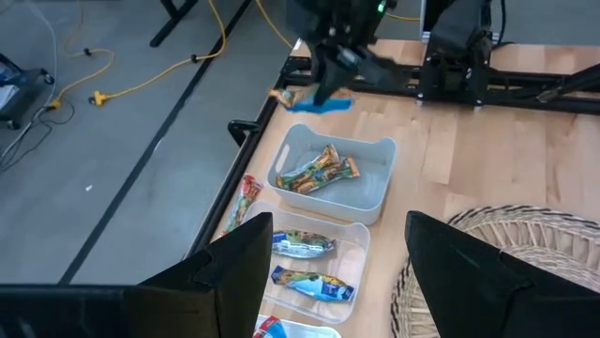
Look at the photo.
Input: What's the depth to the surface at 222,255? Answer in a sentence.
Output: Measured from the camera, the surface at 222,255 is 0.07 metres away.
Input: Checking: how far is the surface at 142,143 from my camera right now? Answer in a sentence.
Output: The surface at 142,143 sits 1.98 metres from the camera.
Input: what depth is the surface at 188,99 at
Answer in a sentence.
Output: The distance from the camera to the surface at 188,99 is 2.12 metres.
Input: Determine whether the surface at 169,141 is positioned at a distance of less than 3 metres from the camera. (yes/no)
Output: Yes
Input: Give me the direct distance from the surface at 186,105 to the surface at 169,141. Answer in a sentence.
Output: Measured point to point, the surface at 186,105 and the surface at 169,141 are 0.31 metres apart.
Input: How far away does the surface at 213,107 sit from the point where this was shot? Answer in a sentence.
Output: From the look of it, the surface at 213,107 is 2.02 metres from the camera.
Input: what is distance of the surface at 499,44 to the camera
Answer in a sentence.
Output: From the look of it, the surface at 499,44 is 0.65 metres from the camera.
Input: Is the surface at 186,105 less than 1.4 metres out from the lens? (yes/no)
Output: No
